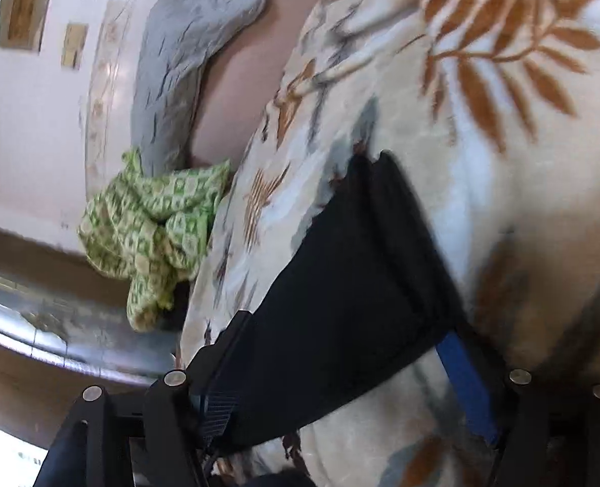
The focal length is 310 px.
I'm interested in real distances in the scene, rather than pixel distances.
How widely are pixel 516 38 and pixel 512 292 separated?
0.109 m

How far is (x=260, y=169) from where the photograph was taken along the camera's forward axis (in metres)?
0.483

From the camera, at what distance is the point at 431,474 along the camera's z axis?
10.0cm

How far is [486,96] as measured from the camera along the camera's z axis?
0.095 m

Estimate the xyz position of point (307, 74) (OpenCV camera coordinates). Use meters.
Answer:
(0.005, -0.239, 0.394)

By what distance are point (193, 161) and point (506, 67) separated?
0.803 meters

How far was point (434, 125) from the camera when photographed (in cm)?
14.0

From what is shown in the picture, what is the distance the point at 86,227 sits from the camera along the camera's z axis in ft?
2.444

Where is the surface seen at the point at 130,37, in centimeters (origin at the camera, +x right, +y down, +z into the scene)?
(-56.6, -63.3, 71.7)

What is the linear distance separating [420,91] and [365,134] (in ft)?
0.193

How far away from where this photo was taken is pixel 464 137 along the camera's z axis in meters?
0.102

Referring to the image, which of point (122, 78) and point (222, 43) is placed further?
point (122, 78)

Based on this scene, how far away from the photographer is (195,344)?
601 millimetres

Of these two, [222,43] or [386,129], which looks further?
[222,43]

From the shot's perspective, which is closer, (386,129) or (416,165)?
(416,165)

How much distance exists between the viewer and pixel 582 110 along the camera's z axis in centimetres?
6.4

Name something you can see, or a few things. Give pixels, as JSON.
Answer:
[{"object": "pants", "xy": [341, 290]}]

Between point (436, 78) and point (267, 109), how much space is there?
449 millimetres
